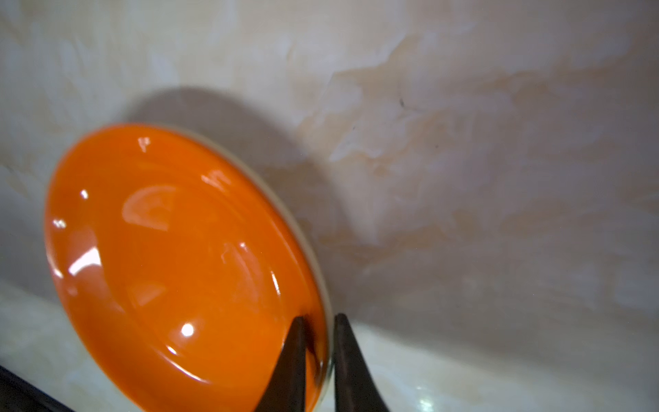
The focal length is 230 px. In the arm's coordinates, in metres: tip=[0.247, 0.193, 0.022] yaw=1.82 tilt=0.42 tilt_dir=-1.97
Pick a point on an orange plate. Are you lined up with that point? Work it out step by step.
Orange plate: at (184, 278)
Where the gripper would land: (318, 328)
Gap right in the image ~ -0.074 m
Gap up in the image ~ 0.006 m
Image right, in the arm's axes = (cos(yaw), sin(yaw)) = (cos(1.82), sin(1.82)) = (-0.247, 0.969)
Image up, in the arm's axes = (-sin(yaw), cos(yaw)) = (-0.969, -0.247)
Move = gap right * image right + gap up * image up = -0.074 * (-0.247, 0.969) + 0.006 * (-0.969, -0.247) = (0.012, -0.073) m
Goal = tip + move = (0.247, 0.193) + (0.012, -0.073) = (0.259, 0.120) m
Distance to move = sqrt(0.012**2 + (-0.073)**2) = 0.074 m
Lined up (within 0.02 m)? 0.074 >= 0.02, so no
